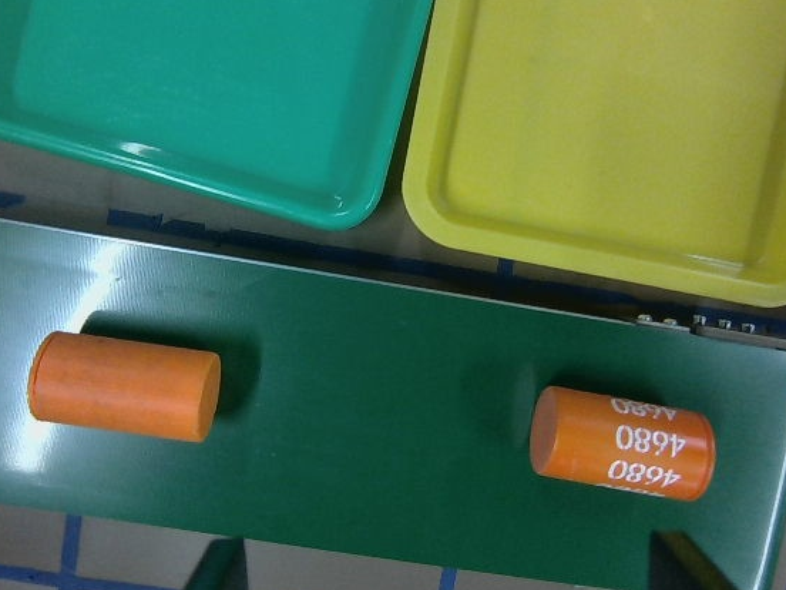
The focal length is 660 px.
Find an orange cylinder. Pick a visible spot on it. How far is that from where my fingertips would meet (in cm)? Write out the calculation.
Where the fingertips would meet: at (443, 549), depth ≈ 16.0 cm
Orange cylinder: at (598, 439), depth ≈ 31.9 cm
Forward = object depth - fingertip depth = 31.9 - 16.0 = 15.9 cm
Right of the fingertips ≈ 8.7 cm
Down from the fingertips ≈ 0.4 cm
Straight-line distance = sqrt(forward^2 + right^2 + down^2) = sqrt(15.9^2 + 8.7^2 + 0.4^2) = 18.1 cm
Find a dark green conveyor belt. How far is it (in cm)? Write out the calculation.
Position in the image: (373, 421)
Opposite edges: (333, 548), (376, 283)
Apparent span = sqrt((376 - 333)^2 + (548 - 283)^2) = 268 px
Real span ≈ 14.7 cm
Distance from the camera = focal length * real span / apparent span = 660 * 14.7 / 268 = 36.2 cm
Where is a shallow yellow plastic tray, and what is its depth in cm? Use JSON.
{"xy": [630, 124], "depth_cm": 41.1}
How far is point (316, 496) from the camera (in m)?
0.358
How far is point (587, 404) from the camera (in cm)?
32.6
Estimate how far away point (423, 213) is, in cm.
38.5
